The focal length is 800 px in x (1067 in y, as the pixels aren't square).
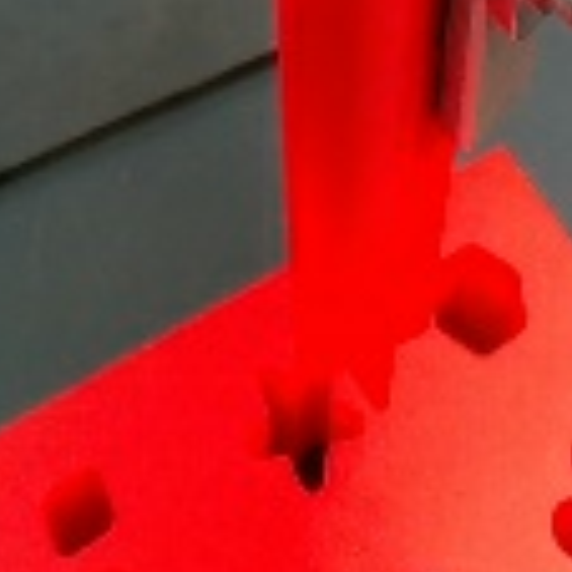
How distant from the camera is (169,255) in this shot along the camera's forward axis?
345mm

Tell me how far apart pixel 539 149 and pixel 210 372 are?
19.7cm

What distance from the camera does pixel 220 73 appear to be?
384mm

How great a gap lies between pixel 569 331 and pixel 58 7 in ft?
0.788

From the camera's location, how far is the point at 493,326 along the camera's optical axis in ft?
0.992

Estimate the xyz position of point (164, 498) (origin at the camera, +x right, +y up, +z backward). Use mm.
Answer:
(-35, -47, -246)

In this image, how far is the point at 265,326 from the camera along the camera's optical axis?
272 mm

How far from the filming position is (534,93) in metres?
0.391

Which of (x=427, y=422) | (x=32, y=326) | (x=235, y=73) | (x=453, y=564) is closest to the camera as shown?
(x=453, y=564)

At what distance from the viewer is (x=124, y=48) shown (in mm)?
367

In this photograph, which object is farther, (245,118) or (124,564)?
(245,118)

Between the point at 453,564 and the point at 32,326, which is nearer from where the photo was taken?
the point at 453,564

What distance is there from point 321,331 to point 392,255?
29mm

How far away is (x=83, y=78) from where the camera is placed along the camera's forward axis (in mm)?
363

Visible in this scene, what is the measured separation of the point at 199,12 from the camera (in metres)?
0.376

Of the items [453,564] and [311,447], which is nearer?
[453,564]

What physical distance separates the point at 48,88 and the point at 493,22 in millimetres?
281

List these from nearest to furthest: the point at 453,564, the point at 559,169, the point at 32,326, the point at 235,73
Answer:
the point at 453,564
the point at 32,326
the point at 559,169
the point at 235,73

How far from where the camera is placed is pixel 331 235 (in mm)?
150

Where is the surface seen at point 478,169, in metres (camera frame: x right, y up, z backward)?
(0.075, 0.034, -0.303)

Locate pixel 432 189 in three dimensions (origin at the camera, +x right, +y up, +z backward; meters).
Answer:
(0.028, 0.014, -0.146)

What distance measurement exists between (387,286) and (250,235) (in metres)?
0.201

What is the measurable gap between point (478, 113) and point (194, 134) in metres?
0.264
